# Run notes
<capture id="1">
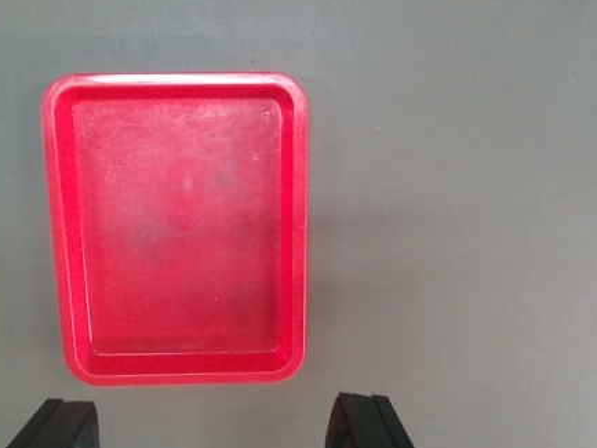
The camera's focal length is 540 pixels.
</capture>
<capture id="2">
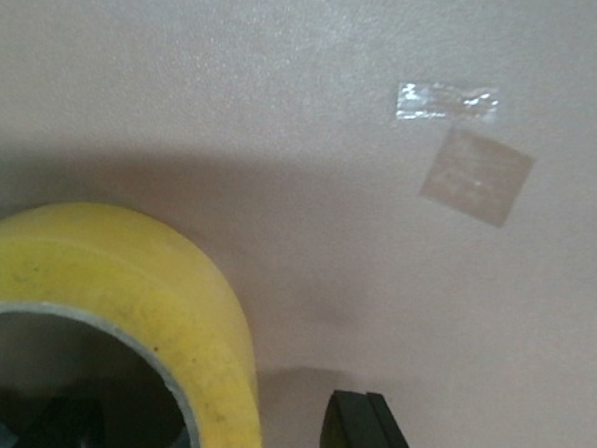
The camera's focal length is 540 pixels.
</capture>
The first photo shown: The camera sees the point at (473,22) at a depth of 57 centimeters.
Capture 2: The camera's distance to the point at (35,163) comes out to 15 centimeters.
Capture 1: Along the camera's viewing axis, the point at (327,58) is 56 centimeters out.
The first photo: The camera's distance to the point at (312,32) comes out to 55 centimeters.
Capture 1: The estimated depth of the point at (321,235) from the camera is 59 centimeters.
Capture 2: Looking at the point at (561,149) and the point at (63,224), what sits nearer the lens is the point at (63,224).
